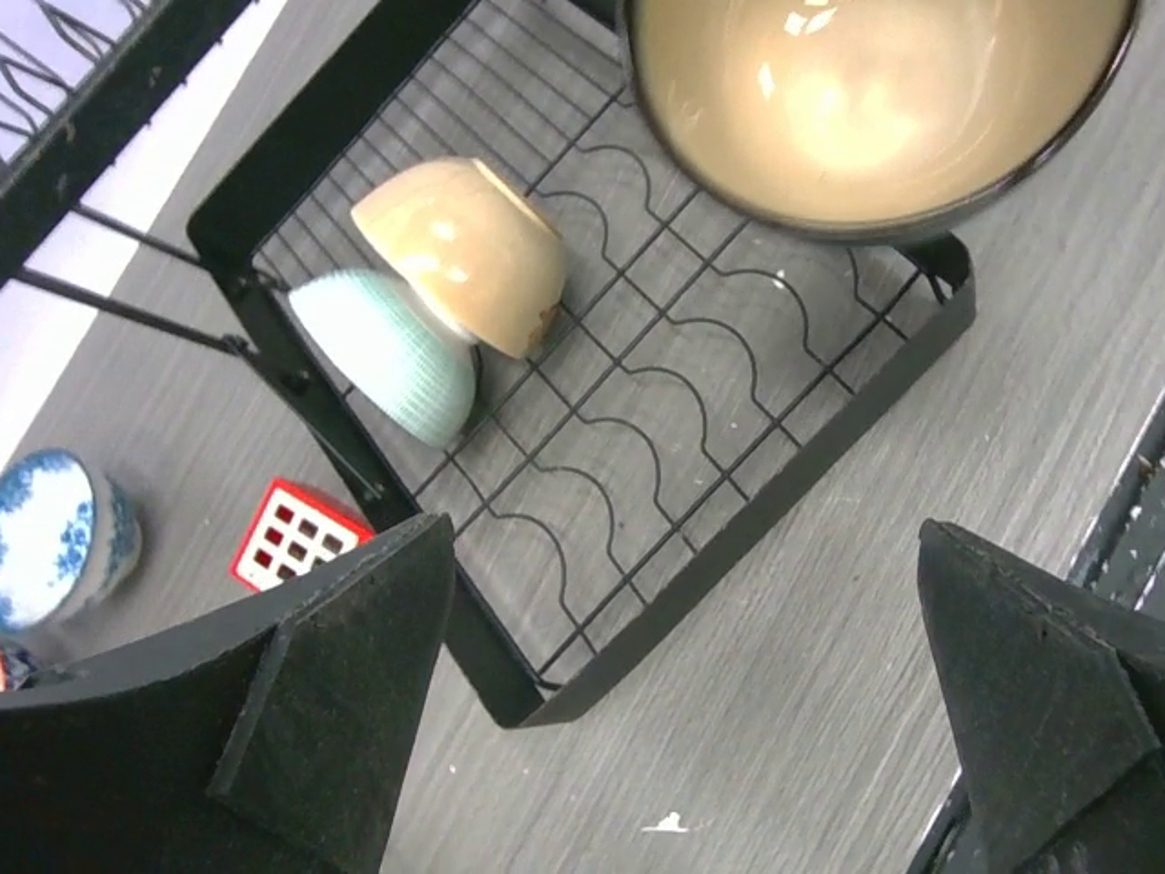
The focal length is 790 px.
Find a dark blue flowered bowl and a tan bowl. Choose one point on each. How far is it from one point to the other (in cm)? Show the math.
Dark blue flowered bowl: pixel (57, 527), depth ≈ 53.9 cm
Tan bowl: pixel (849, 113), depth ≈ 23.4 cm
Offset across the image ≈ 51.3 cm
Depth offset = 53.9 - 23.4 = 30.5 cm
Distance = √(offset across the image² + depth offset²) = √(51.3² + 30.5²) = 59.7 cm
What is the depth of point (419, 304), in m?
0.400
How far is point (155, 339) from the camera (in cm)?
58.8
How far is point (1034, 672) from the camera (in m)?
0.098
